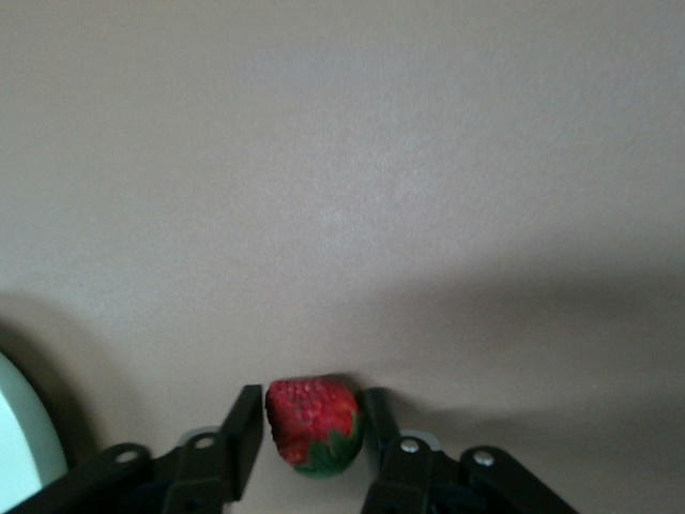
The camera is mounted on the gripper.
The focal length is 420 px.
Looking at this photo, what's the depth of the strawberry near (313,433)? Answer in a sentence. The range from the camera to the strawberry near (313,433) is 134 millimetres.
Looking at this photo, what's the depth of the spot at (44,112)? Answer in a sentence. The range from the camera to the spot at (44,112) is 199 millimetres.
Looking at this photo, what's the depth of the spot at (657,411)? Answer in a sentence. The range from the camera to the spot at (657,411) is 127 millimetres.
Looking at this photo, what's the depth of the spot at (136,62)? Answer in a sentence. The range from the camera to the spot at (136,62) is 181 millimetres.
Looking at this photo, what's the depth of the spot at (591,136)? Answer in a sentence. The range from the camera to the spot at (591,136) is 129 millimetres.
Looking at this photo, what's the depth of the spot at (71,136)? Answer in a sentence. The range from the camera to the spot at (71,136) is 194 millimetres.
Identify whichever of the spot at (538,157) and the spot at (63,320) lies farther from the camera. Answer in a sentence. From the camera's viewpoint, the farther of the spot at (538,157) and the spot at (63,320) is the spot at (63,320).
